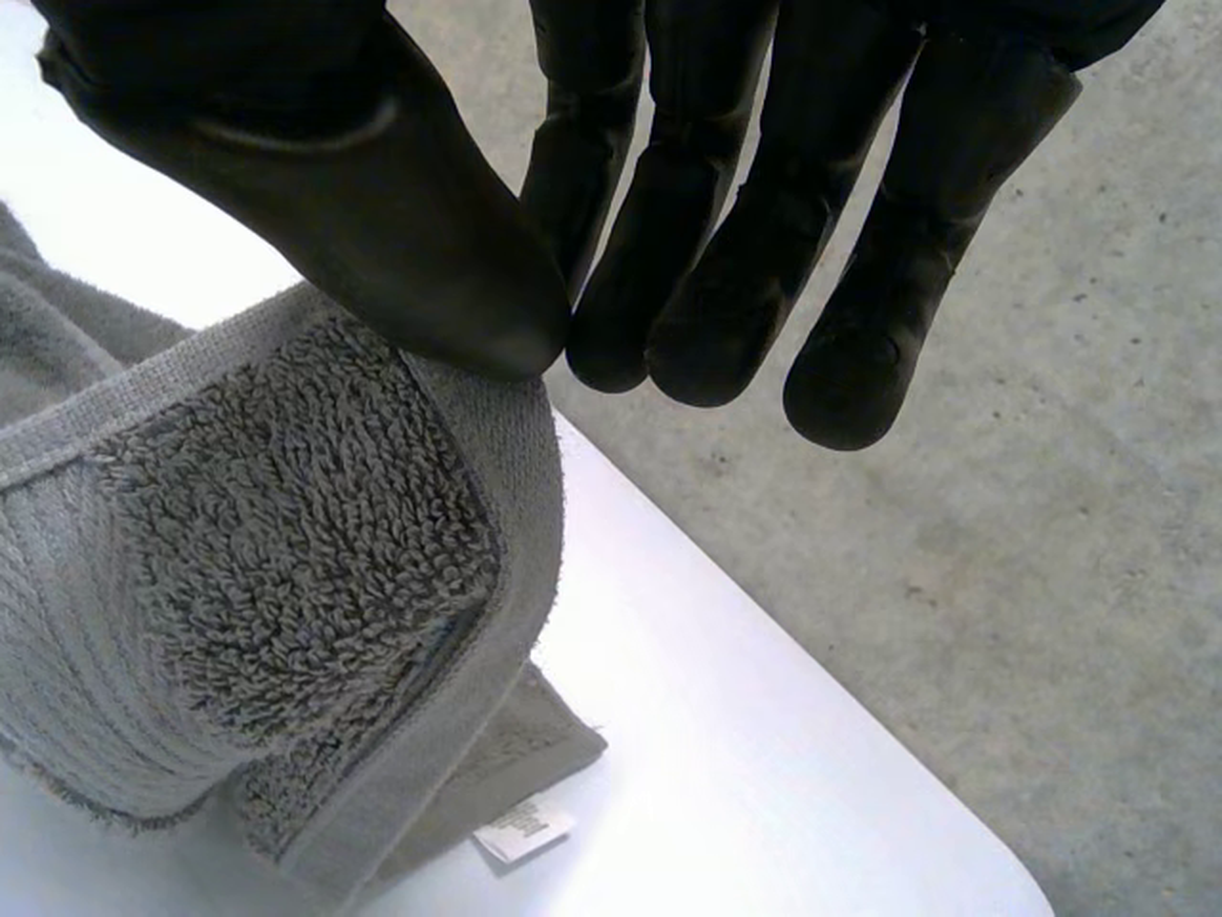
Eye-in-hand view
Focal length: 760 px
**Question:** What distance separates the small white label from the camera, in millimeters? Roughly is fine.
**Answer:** Roughly 317 millimeters

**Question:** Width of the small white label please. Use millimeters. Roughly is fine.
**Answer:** Roughly 18 millimeters

